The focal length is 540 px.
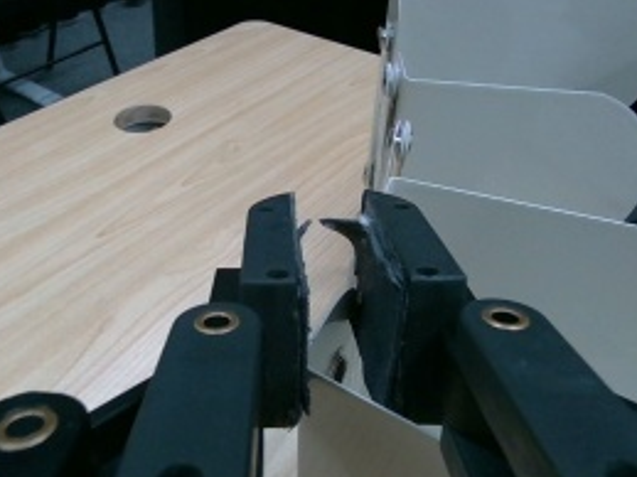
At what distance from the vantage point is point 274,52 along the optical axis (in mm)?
577

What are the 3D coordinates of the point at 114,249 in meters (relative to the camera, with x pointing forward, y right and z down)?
(0.338, -0.132, 0.007)

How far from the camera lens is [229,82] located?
0.521m

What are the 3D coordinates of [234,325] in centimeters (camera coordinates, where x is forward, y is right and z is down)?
(7.4, -1.2, 1.2)

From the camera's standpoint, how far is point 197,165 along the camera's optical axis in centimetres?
41.3

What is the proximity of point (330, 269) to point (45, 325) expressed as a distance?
0.169 metres

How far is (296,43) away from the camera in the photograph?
602 millimetres

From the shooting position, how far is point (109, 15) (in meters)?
2.308

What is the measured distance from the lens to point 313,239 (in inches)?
13.95

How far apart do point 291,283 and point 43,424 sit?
0.039 m

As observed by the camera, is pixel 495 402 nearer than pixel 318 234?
Yes

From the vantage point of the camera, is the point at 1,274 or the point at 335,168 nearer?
the point at 1,274

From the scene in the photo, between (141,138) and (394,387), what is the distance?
0.398m

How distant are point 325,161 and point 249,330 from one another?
361mm

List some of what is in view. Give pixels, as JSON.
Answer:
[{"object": "expanding rack", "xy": [522, 156]}]

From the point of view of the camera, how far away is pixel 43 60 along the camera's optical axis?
194.4 cm

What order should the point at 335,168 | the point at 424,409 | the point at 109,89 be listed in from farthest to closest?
1. the point at 109,89
2. the point at 335,168
3. the point at 424,409

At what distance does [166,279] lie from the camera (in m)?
0.321
